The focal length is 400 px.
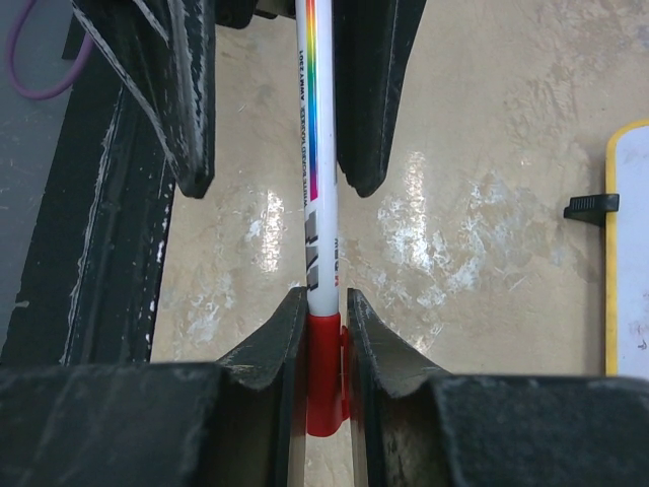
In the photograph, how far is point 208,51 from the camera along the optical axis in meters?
0.10

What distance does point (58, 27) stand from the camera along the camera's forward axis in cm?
39.1

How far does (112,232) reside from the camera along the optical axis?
0.33m

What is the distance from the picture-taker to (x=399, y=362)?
8.4 centimetres

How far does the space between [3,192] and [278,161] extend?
0.784 ft

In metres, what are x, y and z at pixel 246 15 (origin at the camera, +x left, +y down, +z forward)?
(0.033, -0.091, 0.153)

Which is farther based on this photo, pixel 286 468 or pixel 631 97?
pixel 631 97

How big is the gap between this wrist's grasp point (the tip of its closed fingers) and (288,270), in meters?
0.17

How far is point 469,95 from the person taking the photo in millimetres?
350

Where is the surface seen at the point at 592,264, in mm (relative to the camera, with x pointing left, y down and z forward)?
(-198, 11, 301)

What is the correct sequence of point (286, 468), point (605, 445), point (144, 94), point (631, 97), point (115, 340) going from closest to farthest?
point (605, 445) → point (286, 468) → point (144, 94) → point (115, 340) → point (631, 97)

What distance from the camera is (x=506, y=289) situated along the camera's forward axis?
11.79 inches

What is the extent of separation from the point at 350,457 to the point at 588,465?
0.27m

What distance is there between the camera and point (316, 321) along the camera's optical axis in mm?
122

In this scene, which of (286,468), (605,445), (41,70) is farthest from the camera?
(41,70)

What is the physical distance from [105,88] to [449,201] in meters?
0.33

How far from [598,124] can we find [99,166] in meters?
0.43

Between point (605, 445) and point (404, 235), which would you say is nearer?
point (605, 445)

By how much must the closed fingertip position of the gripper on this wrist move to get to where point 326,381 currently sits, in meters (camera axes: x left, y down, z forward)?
(0.001, 0.023, -0.025)

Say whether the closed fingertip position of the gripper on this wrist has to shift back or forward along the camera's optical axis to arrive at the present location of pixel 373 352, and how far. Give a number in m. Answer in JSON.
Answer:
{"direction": "back", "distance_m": 0.059}

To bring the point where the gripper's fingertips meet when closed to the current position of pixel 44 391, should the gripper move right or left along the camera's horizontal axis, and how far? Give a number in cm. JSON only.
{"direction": "left", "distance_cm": 2.3}

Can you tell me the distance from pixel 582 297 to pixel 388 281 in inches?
5.67

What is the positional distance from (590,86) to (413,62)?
156 mm

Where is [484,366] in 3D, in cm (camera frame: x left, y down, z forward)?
(-10.9, 8.4, 28.5)

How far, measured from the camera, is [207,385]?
0.117 ft

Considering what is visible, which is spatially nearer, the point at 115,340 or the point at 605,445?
the point at 605,445

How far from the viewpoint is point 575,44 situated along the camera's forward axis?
0.36 metres
